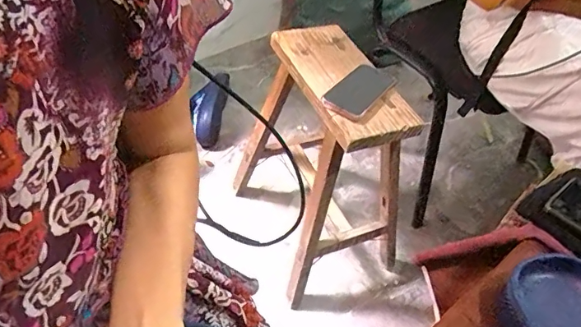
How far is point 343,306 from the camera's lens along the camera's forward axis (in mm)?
1157

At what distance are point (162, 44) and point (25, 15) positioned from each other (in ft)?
0.314

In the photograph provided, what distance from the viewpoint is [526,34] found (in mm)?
1011

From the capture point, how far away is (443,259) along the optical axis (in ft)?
1.883

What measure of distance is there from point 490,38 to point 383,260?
1.983 ft

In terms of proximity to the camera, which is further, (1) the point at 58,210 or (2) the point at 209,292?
(2) the point at 209,292

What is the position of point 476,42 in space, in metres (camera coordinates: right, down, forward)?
(0.448, -0.293, 1.128)

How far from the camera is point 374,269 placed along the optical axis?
126.5cm

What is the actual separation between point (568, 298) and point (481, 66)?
800mm

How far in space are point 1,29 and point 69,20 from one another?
0.032m

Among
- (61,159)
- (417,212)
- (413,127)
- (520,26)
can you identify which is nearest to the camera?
(61,159)

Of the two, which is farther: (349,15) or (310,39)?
(349,15)

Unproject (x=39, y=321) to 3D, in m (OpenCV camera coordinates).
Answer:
(-0.163, 0.103, 0.304)

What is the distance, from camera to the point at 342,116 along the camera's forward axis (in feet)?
2.742

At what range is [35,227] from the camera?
0.261m

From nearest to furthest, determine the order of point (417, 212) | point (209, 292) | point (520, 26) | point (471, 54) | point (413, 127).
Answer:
point (209, 292), point (413, 127), point (520, 26), point (471, 54), point (417, 212)

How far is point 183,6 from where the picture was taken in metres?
0.302

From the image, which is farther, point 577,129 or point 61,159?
point 577,129

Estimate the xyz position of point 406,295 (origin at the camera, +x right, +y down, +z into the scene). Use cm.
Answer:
(30.5, 34.9, 123.3)

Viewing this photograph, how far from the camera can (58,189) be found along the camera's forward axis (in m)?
0.268

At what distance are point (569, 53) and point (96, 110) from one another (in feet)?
3.104

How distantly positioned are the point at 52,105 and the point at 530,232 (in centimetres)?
48.3

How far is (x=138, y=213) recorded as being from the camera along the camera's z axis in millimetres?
370
